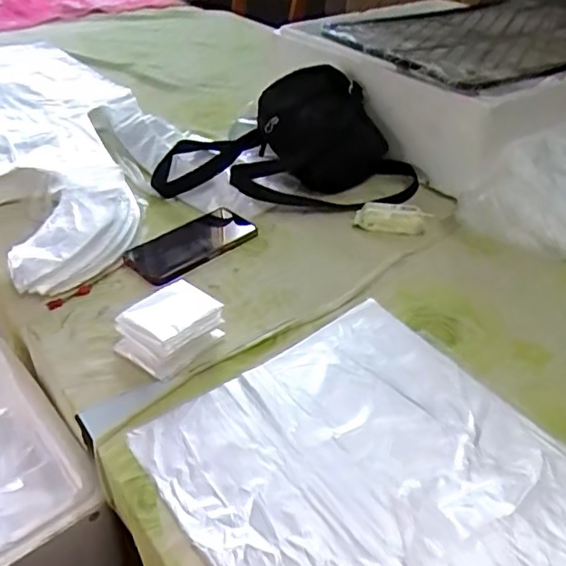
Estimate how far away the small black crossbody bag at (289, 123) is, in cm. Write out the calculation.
Edge pixels: (157, 164), (419, 184)
Real span parallel to the image plane: about 37.5 cm
Apparent span = sqrt((419 - 157)^2 + (184 - 164)^2) = 263 px
Focal length: about 560 px
Distance = focal length * real span / apparent span = 560 * 37.5 / 263 = 79.8 cm
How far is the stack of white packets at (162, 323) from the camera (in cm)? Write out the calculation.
Edge pixels: (128, 359), (209, 295)
Real span parallel to the image plane: about 10.5 cm
Apparent span = sqrt((209 - 128)^2 + (359 - 295)^2) = 103 px
Distance = focal length * real span / apparent span = 560 * 10.5 / 103 = 57.1 cm
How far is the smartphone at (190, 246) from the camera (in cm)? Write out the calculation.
Edge pixels: (136, 272), (247, 220)
Real span parallel to the image plane: about 15.9 cm
Apparent span = sqrt((247 - 136)^2 + (272 - 220)^2) = 123 px
Distance = focal length * real span / apparent span = 560 * 15.9 / 123 = 72.4 cm
